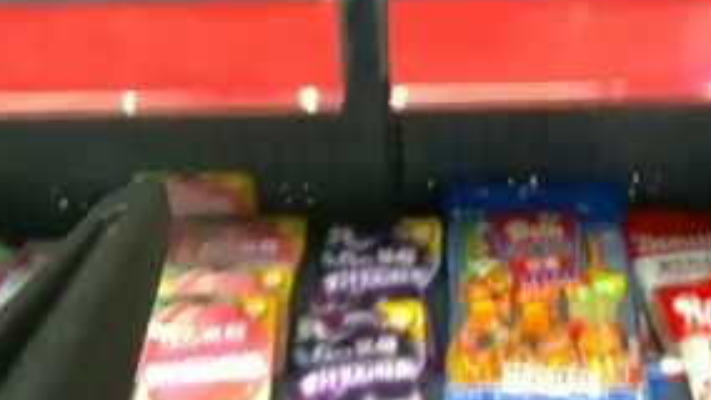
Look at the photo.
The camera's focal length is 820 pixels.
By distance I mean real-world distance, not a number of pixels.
the spot at (194, 86) to the spot at (256, 83) dist: 2.4 cm.
camera-to-spot at (194, 86) distance: 32.1 cm.
the spot at (401, 136) camera range: 72.5 cm.
range to the spot at (256, 83): 31.9 cm.
the spot at (682, 231) z distance from camera: 73.0 cm.
